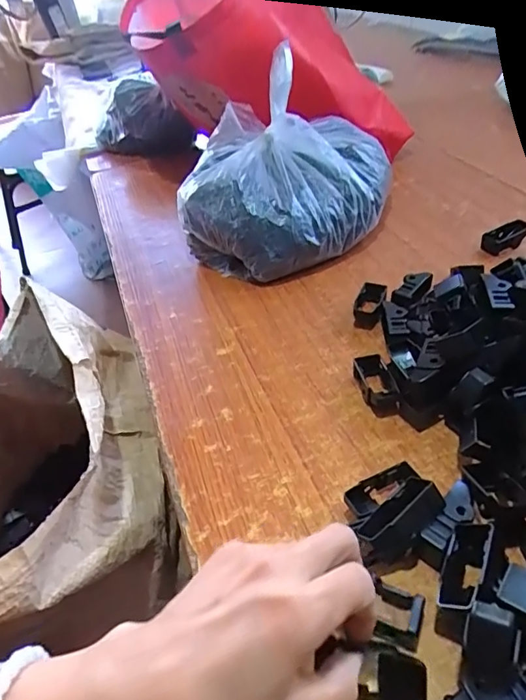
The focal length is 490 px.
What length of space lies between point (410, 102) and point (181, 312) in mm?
842

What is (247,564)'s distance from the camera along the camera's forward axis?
0.216m

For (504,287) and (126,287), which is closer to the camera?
(504,287)

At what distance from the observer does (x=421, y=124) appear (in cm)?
109.3

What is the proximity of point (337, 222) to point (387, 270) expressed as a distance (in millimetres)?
71

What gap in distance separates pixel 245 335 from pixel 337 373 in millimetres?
96

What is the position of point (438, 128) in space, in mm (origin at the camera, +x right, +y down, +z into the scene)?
(399, -504, 1121)

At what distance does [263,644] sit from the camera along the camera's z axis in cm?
18.6

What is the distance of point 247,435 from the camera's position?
1.195 feet

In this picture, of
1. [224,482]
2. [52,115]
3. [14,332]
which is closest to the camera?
[224,482]

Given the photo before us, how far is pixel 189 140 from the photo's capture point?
780 mm

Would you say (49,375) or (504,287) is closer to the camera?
(504,287)

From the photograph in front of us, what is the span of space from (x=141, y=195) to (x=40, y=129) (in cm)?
71.2

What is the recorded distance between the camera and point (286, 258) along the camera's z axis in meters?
0.486

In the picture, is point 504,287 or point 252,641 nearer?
point 252,641

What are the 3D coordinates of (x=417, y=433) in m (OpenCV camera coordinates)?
(0.110, 0.059, 0.353)

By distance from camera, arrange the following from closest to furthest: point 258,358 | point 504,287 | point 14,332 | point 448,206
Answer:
point 504,287 → point 258,358 → point 14,332 → point 448,206

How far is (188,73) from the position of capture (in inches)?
22.47

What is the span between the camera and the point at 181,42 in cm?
51.6

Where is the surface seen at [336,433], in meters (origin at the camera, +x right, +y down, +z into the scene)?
(0.053, 0.061, 0.358)

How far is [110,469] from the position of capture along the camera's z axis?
0.409m

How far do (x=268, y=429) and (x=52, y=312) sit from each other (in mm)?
232

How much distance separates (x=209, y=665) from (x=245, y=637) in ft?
0.054
